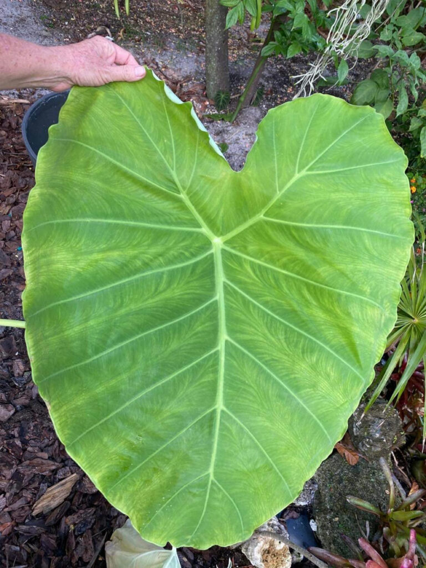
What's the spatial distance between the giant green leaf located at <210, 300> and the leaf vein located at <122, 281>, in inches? 5.4 inches
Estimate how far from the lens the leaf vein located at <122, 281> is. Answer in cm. 87.1 centimeters
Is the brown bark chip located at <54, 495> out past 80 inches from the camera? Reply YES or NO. NO
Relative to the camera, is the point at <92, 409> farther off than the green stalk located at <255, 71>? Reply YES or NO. NO
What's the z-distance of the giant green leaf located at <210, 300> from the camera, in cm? 89.7 centimeters
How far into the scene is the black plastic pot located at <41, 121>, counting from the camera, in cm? 138.8 centimeters
